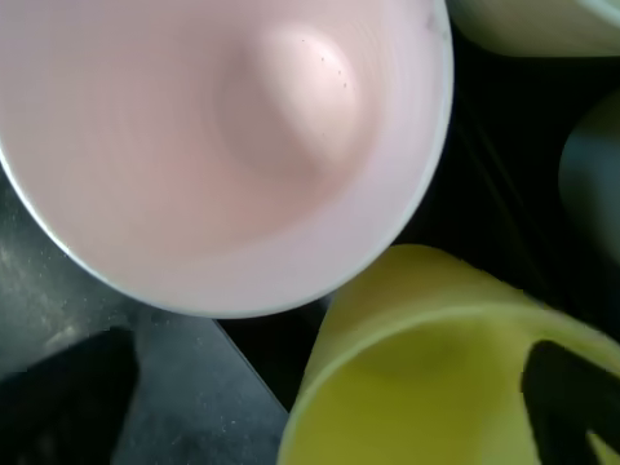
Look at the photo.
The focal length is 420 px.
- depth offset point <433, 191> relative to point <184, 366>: -2.3 centimetres.
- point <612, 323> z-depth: 16.0 centimetres.
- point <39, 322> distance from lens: 17.7 centimetres.
